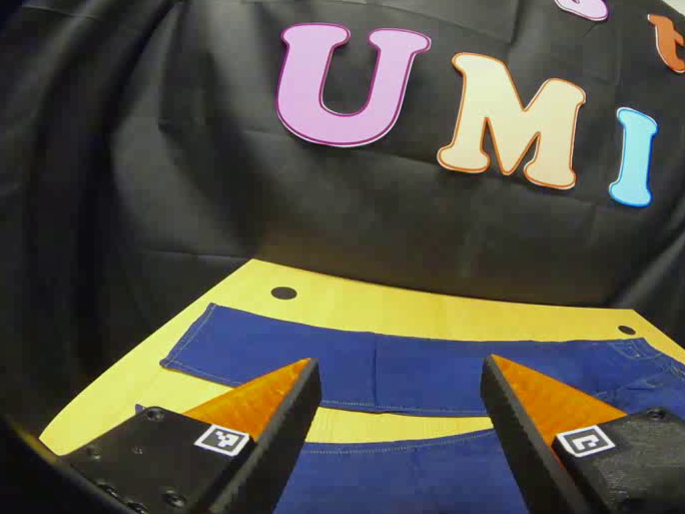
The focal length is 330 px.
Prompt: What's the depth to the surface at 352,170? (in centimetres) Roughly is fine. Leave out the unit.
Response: 63

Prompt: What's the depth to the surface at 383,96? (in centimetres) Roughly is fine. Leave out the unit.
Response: 55

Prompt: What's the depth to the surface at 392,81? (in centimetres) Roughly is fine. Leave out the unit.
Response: 53

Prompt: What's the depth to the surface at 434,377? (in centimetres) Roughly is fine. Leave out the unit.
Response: 44

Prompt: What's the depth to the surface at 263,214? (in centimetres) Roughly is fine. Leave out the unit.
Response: 71

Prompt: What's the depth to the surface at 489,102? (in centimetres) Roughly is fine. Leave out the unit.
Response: 52

